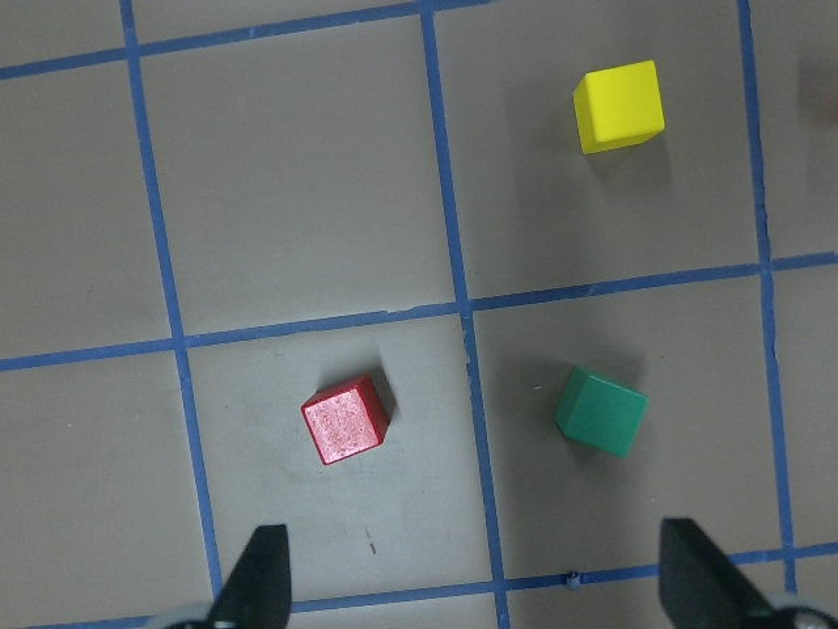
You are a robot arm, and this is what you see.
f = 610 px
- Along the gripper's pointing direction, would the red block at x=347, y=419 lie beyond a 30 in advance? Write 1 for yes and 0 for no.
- 0
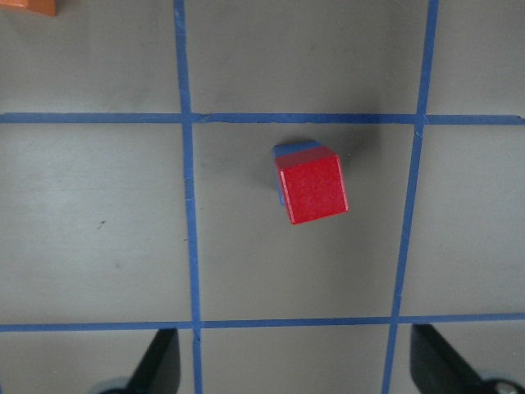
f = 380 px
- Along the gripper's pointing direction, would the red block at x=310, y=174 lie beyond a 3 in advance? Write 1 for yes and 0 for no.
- 1
